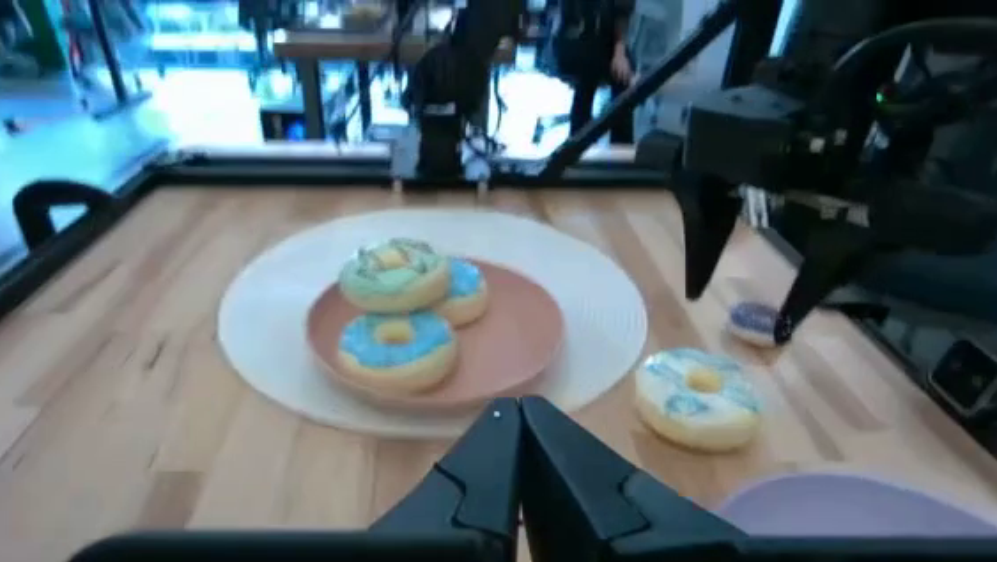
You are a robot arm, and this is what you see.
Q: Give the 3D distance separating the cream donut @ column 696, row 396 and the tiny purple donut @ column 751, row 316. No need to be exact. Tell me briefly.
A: Straight line: 15 centimeters.
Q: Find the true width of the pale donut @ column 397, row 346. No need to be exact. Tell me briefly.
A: 8 centimeters
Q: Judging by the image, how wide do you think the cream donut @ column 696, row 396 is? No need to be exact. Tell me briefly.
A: Looks like 8 centimeters.
